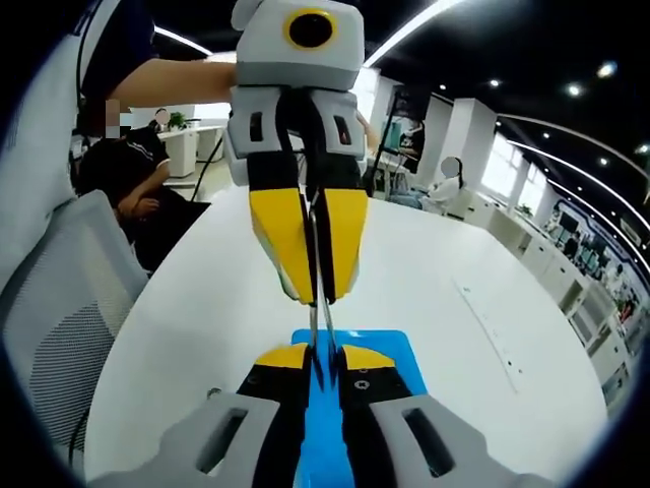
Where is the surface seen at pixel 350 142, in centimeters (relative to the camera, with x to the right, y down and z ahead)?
(1.3, -5.7, 10.7)

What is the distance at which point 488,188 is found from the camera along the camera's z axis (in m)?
3.50

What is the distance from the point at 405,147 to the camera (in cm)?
167.1

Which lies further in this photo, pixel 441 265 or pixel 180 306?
pixel 441 265

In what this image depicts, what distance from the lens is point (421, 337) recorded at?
0.28 meters

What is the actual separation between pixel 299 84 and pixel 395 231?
511 mm

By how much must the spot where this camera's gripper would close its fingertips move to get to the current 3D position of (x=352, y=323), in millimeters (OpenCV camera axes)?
(31, 40, 153)

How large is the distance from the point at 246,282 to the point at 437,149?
15.373 feet

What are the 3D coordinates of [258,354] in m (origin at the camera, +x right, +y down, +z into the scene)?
(-0.076, 0.118, 0.210)

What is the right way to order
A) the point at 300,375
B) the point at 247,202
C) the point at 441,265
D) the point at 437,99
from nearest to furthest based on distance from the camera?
the point at 300,375
the point at 441,265
the point at 247,202
the point at 437,99

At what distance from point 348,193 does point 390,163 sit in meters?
2.34

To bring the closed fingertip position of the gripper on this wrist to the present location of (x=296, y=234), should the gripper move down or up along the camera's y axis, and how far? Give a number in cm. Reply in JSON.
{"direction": "up", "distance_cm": 6.7}

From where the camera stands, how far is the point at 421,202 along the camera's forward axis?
6.633ft

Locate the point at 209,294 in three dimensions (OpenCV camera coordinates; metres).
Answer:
(-0.161, 0.063, 0.259)

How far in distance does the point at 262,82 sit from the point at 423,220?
0.73m

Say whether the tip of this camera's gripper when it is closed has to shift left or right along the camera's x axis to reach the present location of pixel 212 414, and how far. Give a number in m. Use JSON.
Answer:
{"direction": "left", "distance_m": 0.037}

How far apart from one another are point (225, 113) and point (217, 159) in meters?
1.04

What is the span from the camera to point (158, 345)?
0.17 metres

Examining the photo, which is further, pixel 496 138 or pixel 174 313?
pixel 496 138

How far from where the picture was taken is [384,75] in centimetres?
314.8

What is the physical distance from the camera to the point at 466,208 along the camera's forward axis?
10.621ft

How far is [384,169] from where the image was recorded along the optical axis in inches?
85.32

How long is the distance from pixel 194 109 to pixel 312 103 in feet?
16.45

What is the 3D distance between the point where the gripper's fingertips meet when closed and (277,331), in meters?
0.14

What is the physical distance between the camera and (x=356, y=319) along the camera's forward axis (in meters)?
0.28

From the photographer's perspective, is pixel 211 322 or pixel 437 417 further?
pixel 211 322

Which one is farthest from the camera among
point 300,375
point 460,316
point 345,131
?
point 460,316
